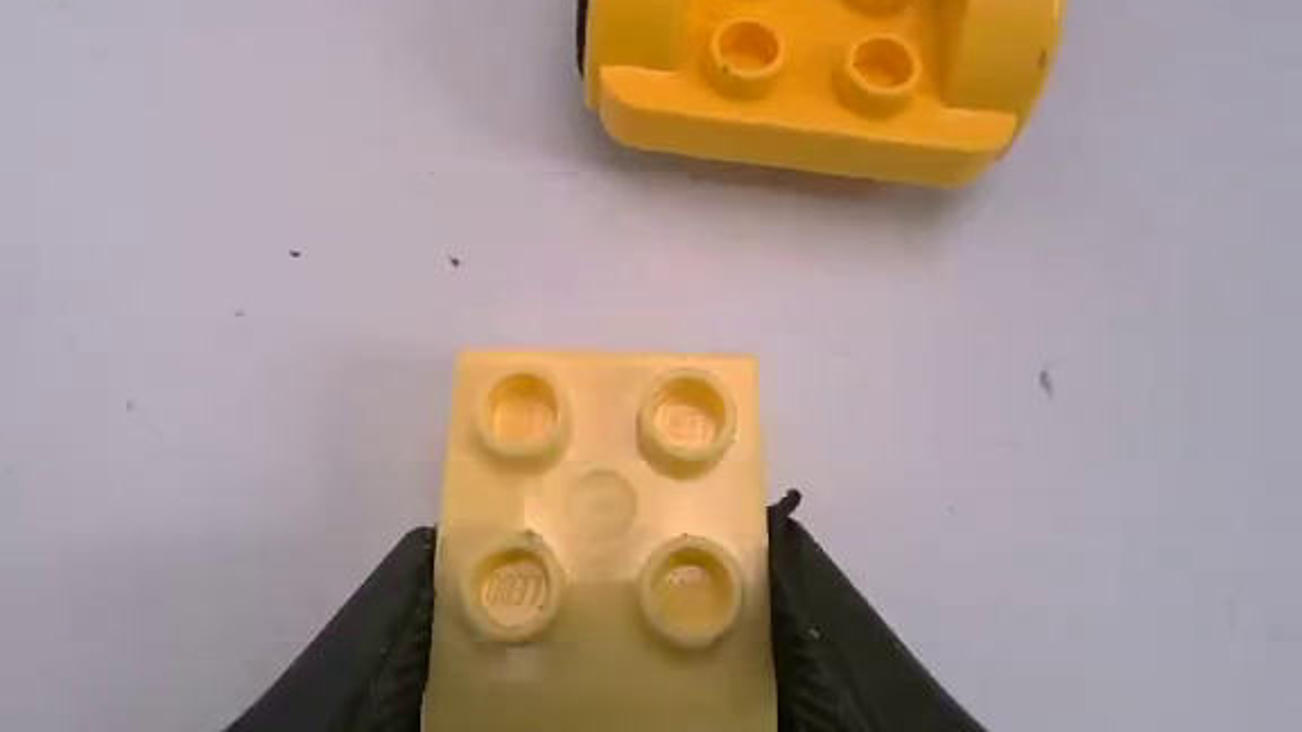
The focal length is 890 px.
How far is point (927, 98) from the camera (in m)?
0.109
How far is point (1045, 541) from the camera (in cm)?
10.5
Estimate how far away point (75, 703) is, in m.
0.097
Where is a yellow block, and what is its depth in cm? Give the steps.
Position in the image: (602, 617)
Edge pixels: (437, 569), (767, 569)
Apparent size = 767 - 437 = 330 px
True size ≈ 3.2 cm
Depth = focal length · true size / apparent size = 890 · 3.2 / 330 = 8.6 cm
